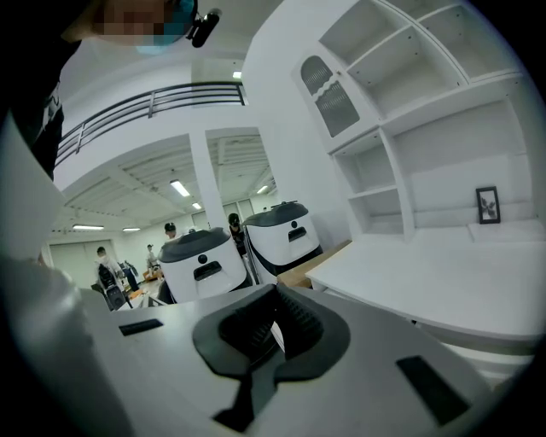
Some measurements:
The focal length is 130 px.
Which is the more faraway one, the point at (299, 168) or the point at (366, 215)? Reply in plain English.
the point at (299, 168)
Which is the more faraway one, the point at (205, 177) or the point at (190, 206)? Reply in plain English.
the point at (190, 206)
Which is the more faraway one, the point at (206, 142) or the point at (230, 196)? Reply in plain English.
the point at (230, 196)
What is the depth value of the point at (285, 124)? Reply in plain English.
About 124 cm from the camera.
How far apart are the point at (285, 124) and the point at (230, 196) in real space, point to point? Reply in plain English.
That's roughly 346 cm.
The point at (299, 168) to the point at (366, 215), how far? Reply in plain English.
I'd say 84 cm.
